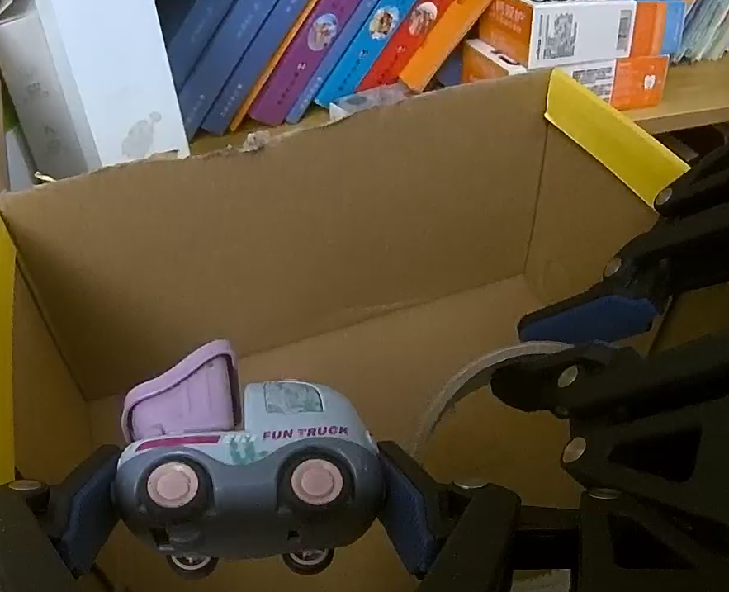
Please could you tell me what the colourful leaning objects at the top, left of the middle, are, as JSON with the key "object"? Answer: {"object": "books"}
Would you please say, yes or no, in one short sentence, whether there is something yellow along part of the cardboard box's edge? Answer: Yes, there are yellow strips on the box's edge.
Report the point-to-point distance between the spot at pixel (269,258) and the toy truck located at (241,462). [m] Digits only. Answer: 0.141
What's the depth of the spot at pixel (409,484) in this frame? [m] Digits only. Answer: 0.114
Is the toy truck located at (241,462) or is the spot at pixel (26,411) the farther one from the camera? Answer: spot at pixel (26,411)
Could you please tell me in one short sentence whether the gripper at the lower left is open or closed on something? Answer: It is closed on a toy truck.
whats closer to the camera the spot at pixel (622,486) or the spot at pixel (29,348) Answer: spot at pixel (622,486)
